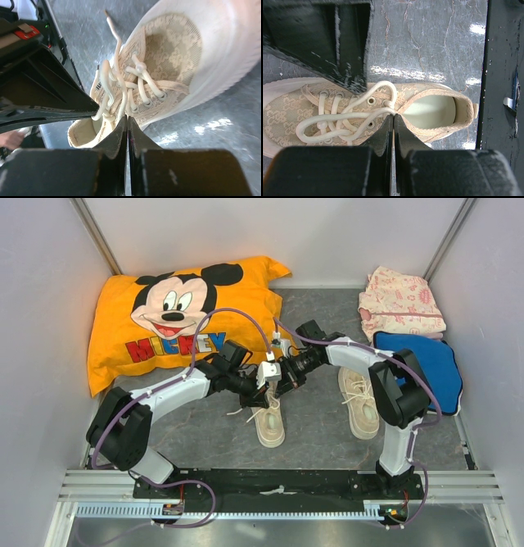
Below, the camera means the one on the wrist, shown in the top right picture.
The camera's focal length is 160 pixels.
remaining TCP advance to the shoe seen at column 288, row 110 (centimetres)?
Something like 1.2 cm.

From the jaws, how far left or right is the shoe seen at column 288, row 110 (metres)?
Roughly 0.107 m to the left for the shoe seen at column 288, row 110.

